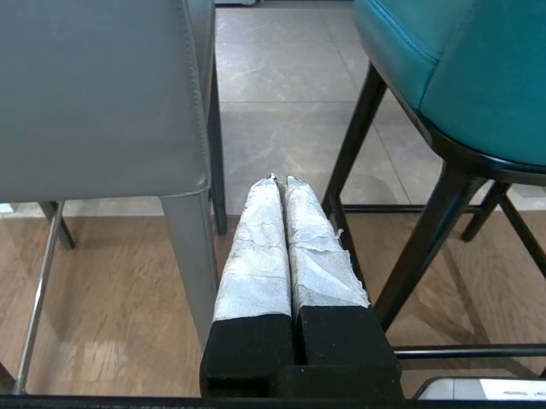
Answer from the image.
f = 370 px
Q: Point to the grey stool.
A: (40, 96)
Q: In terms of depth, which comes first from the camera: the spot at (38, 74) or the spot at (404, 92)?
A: spot at (38, 74)
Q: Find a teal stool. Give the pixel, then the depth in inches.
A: (496, 74), 11.5 in
